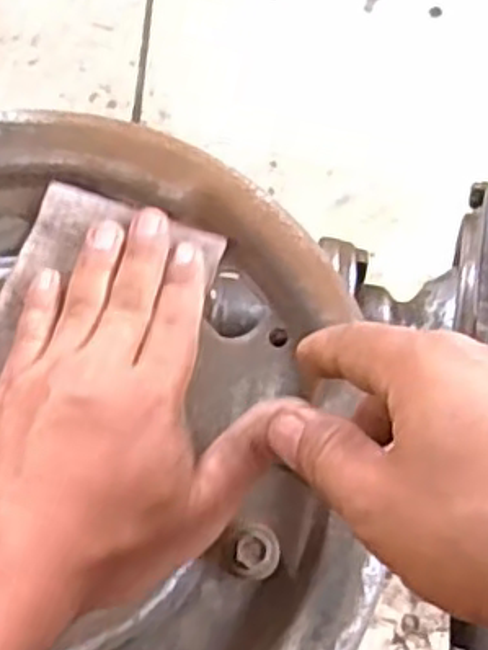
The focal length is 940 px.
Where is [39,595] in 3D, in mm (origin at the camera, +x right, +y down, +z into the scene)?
(-66, 88, 298)

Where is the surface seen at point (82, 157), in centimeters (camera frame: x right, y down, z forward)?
(-7.0, -7.2, 40.4)

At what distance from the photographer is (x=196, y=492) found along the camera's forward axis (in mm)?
337

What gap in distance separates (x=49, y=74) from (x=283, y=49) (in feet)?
0.701

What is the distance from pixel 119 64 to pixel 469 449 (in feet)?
2.299

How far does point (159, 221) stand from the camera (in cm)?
39.8

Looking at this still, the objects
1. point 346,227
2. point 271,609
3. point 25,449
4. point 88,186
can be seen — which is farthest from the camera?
point 346,227

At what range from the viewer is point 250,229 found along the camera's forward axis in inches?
15.58

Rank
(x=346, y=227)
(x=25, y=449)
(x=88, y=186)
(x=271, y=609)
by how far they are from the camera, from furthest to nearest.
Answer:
(x=346, y=227) > (x=88, y=186) > (x=271, y=609) > (x=25, y=449)

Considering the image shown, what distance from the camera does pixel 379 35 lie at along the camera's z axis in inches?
34.49

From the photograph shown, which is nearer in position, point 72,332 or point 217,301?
point 72,332

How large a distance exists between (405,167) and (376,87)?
0.084 metres

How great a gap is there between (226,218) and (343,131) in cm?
48.1

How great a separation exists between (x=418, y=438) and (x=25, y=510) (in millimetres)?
139

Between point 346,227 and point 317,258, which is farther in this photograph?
point 346,227

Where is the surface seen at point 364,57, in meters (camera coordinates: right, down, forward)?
(0.109, -0.243, 0.871)

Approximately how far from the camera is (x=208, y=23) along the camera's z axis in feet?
2.867

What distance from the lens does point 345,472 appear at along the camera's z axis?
10.56 inches

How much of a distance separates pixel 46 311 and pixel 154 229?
0.057 metres

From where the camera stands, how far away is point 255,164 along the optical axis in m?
0.836

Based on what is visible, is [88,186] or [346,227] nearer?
[88,186]

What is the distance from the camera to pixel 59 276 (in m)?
0.393

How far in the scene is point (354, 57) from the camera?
871 mm
